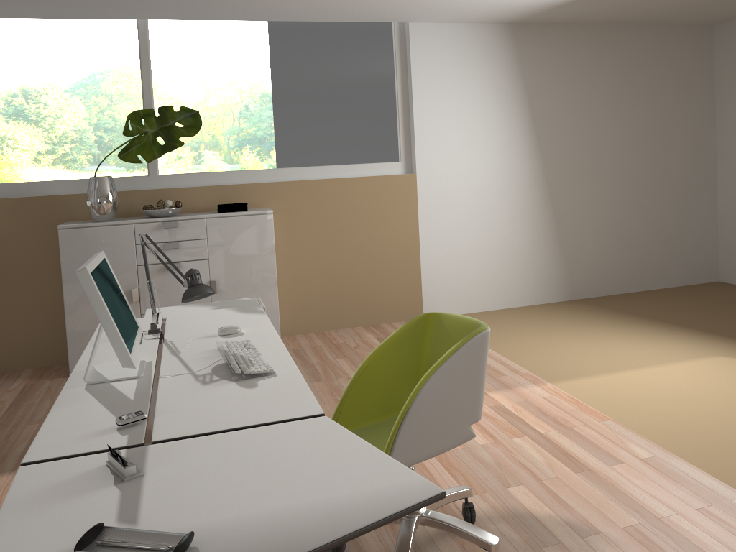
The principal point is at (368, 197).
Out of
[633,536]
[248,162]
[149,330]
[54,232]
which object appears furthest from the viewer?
[248,162]

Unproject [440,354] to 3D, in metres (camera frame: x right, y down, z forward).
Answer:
(0.28, 0.61, 2.46)

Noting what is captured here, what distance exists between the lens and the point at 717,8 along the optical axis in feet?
18.6

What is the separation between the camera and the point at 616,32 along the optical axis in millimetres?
6126

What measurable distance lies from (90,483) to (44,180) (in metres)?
3.93

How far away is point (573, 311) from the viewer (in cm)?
566

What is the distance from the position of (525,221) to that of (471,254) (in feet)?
2.07

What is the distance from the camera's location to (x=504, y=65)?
5.80 metres

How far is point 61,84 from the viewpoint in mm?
4883

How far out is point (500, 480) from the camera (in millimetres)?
2769

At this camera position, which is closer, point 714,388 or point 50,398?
point 714,388

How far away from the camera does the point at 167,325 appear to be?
9.90 ft

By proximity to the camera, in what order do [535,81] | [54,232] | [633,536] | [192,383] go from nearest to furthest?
1. [192,383]
2. [633,536]
3. [54,232]
4. [535,81]

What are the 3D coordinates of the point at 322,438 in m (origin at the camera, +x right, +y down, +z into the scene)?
(-0.12, 0.64, 1.68)

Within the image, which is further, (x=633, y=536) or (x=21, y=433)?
(x=21, y=433)

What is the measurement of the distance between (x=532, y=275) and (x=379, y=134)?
1.98 m

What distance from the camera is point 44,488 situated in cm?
149

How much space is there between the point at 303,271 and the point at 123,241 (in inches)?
58.1

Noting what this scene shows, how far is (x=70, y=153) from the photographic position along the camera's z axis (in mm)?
4918

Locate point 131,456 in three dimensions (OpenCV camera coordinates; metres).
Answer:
(-0.61, 0.67, 1.63)

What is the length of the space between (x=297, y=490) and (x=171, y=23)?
4448mm

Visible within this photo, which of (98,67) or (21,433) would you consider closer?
(21,433)

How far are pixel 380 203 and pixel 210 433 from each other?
12.6ft
